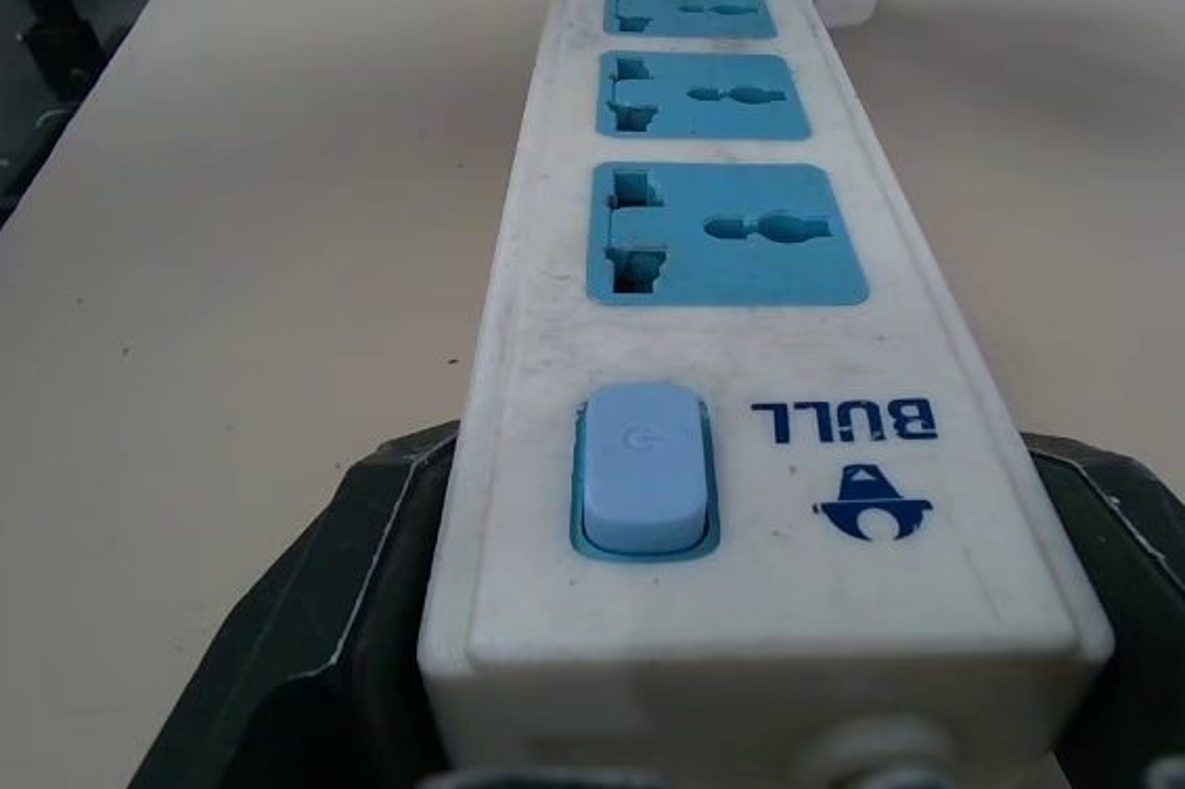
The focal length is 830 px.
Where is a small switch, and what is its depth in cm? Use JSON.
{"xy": [643, 461], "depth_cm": 6.8}
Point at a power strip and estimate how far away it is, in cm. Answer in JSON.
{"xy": [756, 557], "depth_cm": 6.6}
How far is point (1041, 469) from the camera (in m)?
0.078
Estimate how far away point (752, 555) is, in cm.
6.6
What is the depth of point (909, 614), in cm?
6.2
